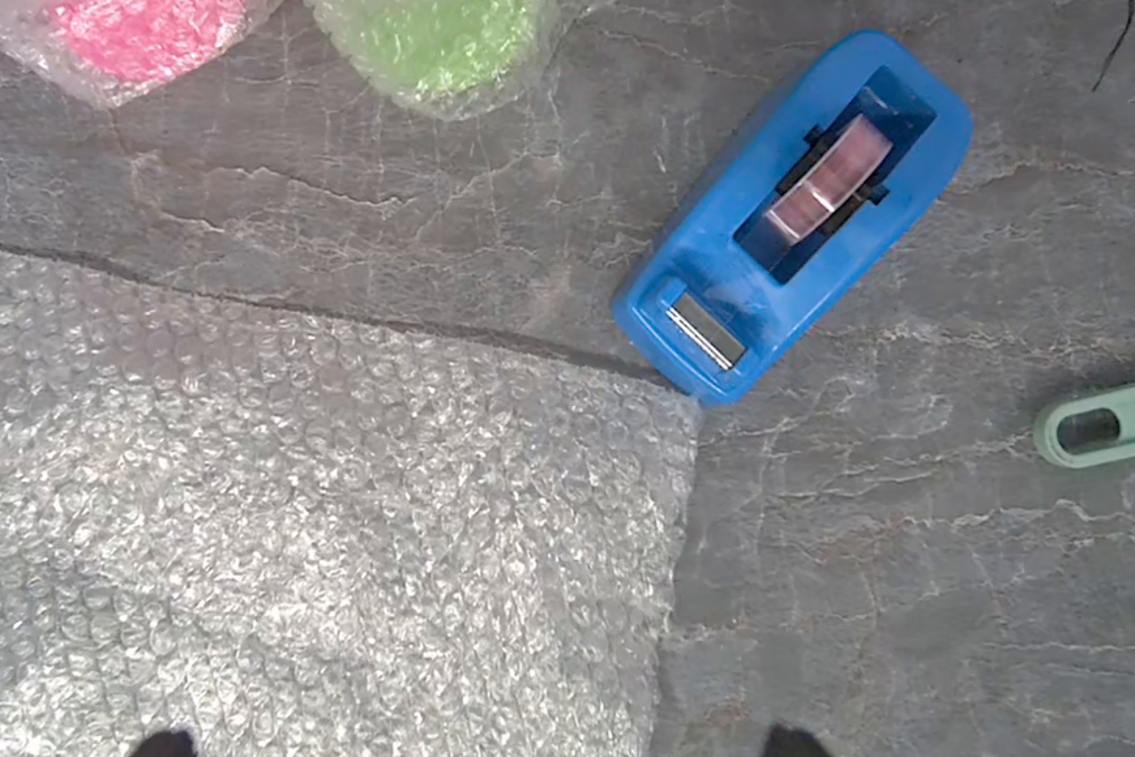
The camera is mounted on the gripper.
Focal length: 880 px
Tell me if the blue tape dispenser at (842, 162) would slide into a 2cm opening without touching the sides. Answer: no
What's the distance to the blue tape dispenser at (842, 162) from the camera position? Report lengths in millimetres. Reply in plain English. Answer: The range from the camera to the blue tape dispenser at (842, 162) is 262mm.
